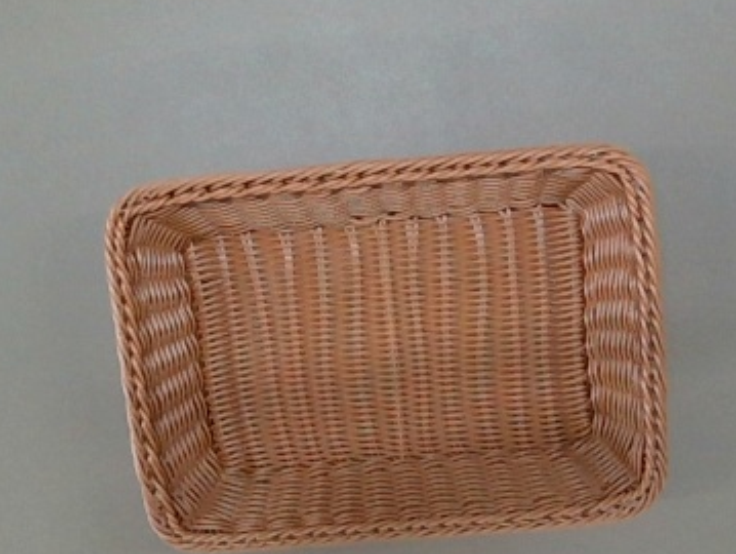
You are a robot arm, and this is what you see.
<question>What's the distance from my viewpoint to the surface at (583,81)?</question>
<answer>It's about 21.0 inches away.</answer>
<question>From the camera, how far is the surface at (415,546)?</question>
<answer>22.3 inches or so.</answer>
<question>what is distance of the surface at (257,273) to the camera</question>
<answer>Depth: 21.8 inches.</answer>
